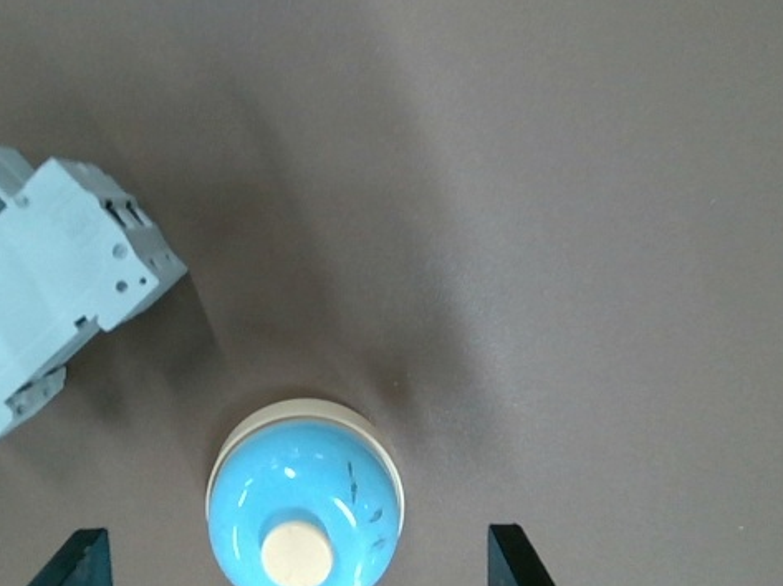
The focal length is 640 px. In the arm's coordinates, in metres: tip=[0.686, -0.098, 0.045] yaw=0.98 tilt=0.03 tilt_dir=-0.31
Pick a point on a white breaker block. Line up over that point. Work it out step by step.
White breaker block: pixel (0, 260)
Going straight down, the gripper lands at: (300, 520)
Offset right in the picture ≈ -0.078 m
Offset up in the picture ≈ 0.071 m
Picture right, in the arm's axes = (cos(yaw), sin(yaw)) = (cos(0.98), sin(0.98)) = (0.557, 0.830)
Picture up, in the arm's axes = (-sin(yaw), cos(yaw)) = (-0.830, 0.557)
Move = offset right × picture right + offset up × picture up = -0.078 × (0.557, 0.830) + 0.071 × (-0.830, 0.557) = (-0.102, -0.025) m
Target = tip + move = (0.686, -0.098) + (-0.102, -0.025) = (0.584, -0.123) m
Distance to move = √((-0.102)² + (-0.025)²) = 0.105 m
Already lined up (within 0.02 m)? 0.105 ≥ 0.02, so no
